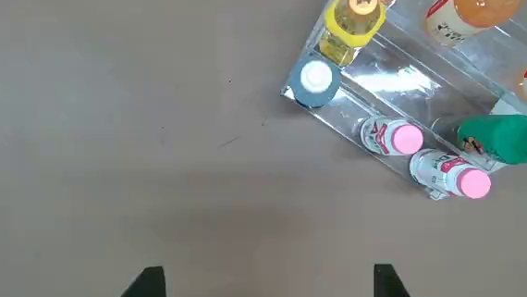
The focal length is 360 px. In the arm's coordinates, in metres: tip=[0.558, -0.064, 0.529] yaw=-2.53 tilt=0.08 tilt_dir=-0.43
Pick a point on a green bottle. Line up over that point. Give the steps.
Green bottle: pixel (514, 140)
Where the gripper would land: (300, 158)
Error right in the picture ≈ 0.266 m
Error up in the picture ≈ 0.041 m
Picture right, in the arm's axes = (cos(yaw), sin(yaw)) = (cos(-2.53), sin(-2.53)) = (-0.819, -0.574)
Picture up, in the arm's axes = (-sin(yaw), cos(yaw)) = (0.574, -0.819)
Move = error right × picture right + error up × picture up = 0.266 × (-0.819, -0.574) + 0.041 × (0.574, -0.819) = (-0.194, -0.186) m
Goal = tip + move = (0.558, -0.064) + (-0.194, -0.186) = (0.364, -0.250) m
Distance to move = √((-0.194)² + (-0.186)²) = 0.269 m
Lined up before the move (within 0.02 m)? 0.269 ≥ 0.02, so no
